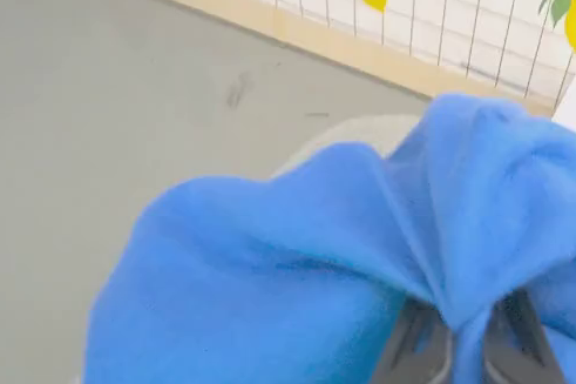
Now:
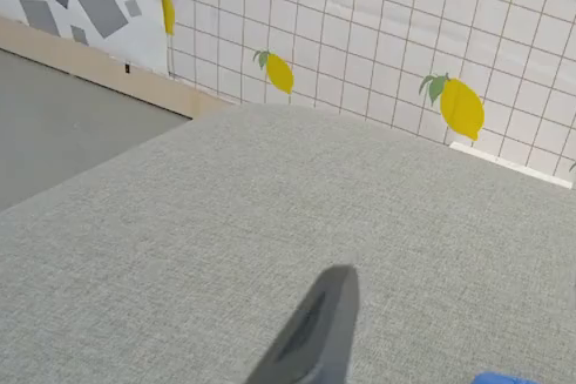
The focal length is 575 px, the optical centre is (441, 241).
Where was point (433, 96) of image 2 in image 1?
[556, 16]
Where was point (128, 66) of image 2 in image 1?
out of view
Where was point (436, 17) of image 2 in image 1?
out of view
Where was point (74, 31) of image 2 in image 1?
out of view
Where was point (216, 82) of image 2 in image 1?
out of view
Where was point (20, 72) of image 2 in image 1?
out of view
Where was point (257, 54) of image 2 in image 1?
out of view
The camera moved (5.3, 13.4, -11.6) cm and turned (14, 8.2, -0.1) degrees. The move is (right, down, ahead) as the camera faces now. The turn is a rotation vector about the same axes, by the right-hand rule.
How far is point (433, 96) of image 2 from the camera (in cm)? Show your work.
In image 1: (556, 16)
Lens distortion: small
Without the rotation = (556, 16) rotated by (-14, -8.2, 0.1) degrees = (468, 169)
Shift in y = 169 - 96 = 73 px
Pixels from centre = 169 - 241 = -72 px
Depth = (focal length * move down - pixels from centre * move ahead) / shift = (575 * 13.4 - (-72) * (-11.6)) / 73 = (7705 - 835.2) / 73 = 6869.8 / 73 = 94.1 cm
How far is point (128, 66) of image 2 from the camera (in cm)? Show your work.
In image 1: out of view, so can't triangulate
Estimated depth ~ 110.2 cm
